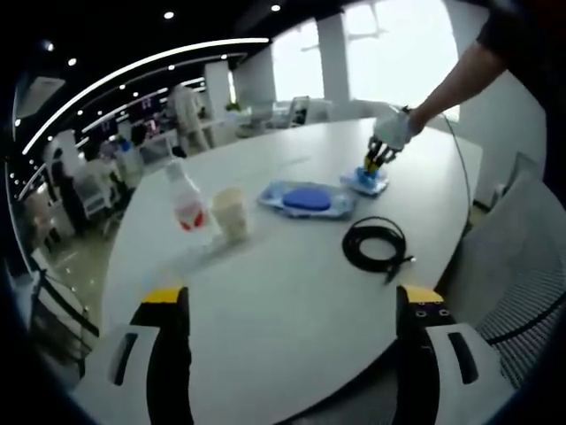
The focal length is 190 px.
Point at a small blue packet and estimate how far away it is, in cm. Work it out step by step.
Pixel: (276, 195)
Edge pixels: (258, 197), (354, 203)
Size in the image = √((354 − 258)² + (203 − 197)²) = 96 px
Physical size ≈ 21.9 cm
Depth = focal length × physical size / size in the image = 190 × 21.9 / 96 = 43.3 cm
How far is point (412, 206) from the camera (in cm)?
37.6
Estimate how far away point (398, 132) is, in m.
0.282
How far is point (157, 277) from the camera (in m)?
0.268
